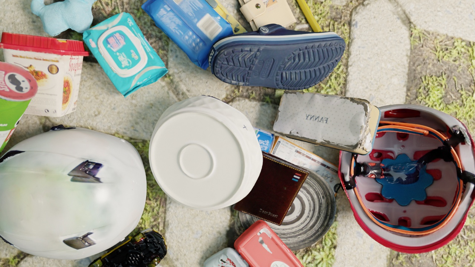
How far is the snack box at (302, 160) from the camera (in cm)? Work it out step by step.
Edges: (274, 142), (340, 181)
Physical size ≈ 14.7 cm
Apparent size = sqrt((340 - 274)^2 + (181 - 142)^2) = 77 px
Focal length ≈ 340 px
Distance from the camera = focal length * physical size / apparent size = 340 * 14.7 / 77 = 64.9 cm
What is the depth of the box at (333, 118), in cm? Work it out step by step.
Edges: (278, 106), (377, 129)
Physical size ≈ 17.5 cm
Apparent size = sqrt((377 - 278)^2 + (129 - 106)^2) = 102 px
Distance from the camera = focal length * physical size / apparent size = 340 * 17.5 / 102 = 58.3 cm
